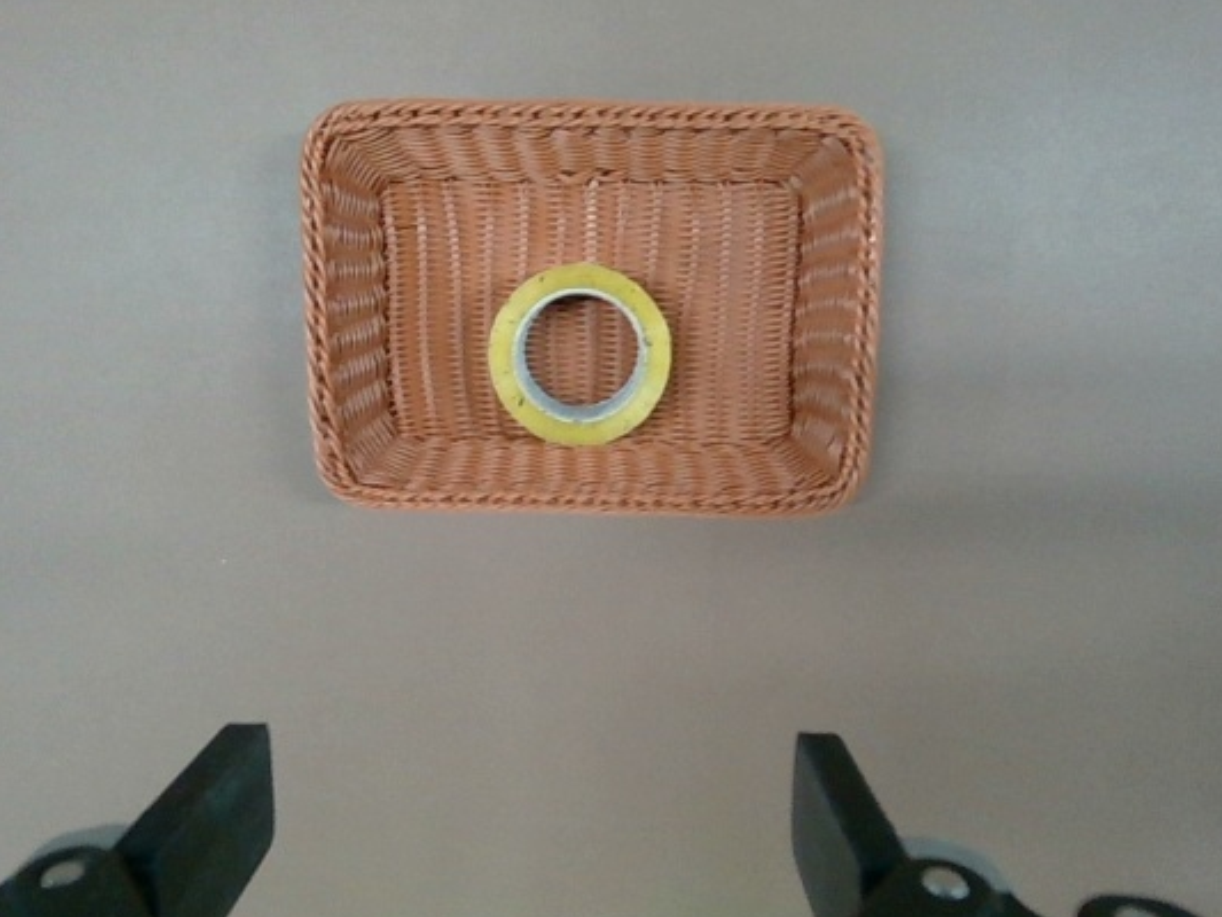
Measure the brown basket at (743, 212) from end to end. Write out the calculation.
True span ≈ 34.2 cm
Endpoints: (307, 300), (876, 313)
Span in pixels = √((876 − 307)² + (313 − 300)²) = 569 px
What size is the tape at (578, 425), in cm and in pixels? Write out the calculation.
True span ≈ 11.2 cm
Endpoints: (489, 354), (670, 354)
Span in pixels = 670 − 489 = 181 px
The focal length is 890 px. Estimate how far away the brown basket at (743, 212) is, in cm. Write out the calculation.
Depth = focal length × true span ÷ span in pixels = 890 × 34.2 ÷ 569 = 53.5 cm
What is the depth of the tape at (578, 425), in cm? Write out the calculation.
Depth = focal length × true span ÷ span in pixels = 890 × 11.2 ÷ 181 = 55.1 cm
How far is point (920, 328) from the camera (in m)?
0.597
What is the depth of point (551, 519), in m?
0.623
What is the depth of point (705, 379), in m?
0.599
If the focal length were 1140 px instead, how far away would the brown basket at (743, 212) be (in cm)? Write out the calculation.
Depth = focal length × true span ÷ span in pixels = 1140 × 34.2 ÷ 569 = 68.5 cm
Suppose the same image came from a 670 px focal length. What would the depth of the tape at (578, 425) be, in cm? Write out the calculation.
Depth = focal length × true span ÷ span in pixels = 670 × 11.2 ÷ 181 = 41.5 cm
